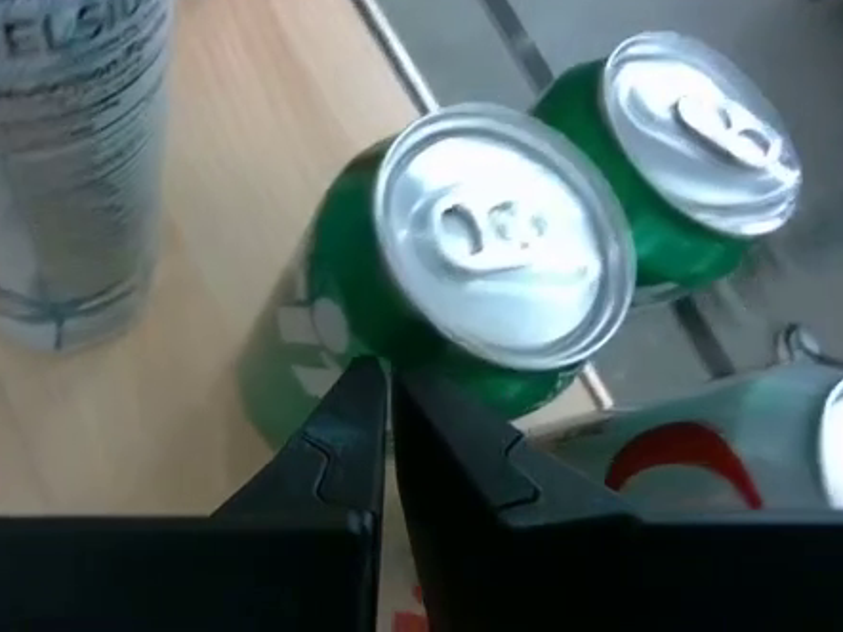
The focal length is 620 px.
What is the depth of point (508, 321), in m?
0.109
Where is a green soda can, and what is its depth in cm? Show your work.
Position in the image: (660, 109)
Endpoints: (617, 49), (741, 255)
Size in the image = sqrt((741 - 617)**2 + (255 - 49)**2) = 240 px
Actual size ~ 5.5 cm
Distance from the camera = focal length * actual size / size in the image = 620 * 5.5 / 240 = 14.2 cm
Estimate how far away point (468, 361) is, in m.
0.106
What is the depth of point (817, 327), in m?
1.555
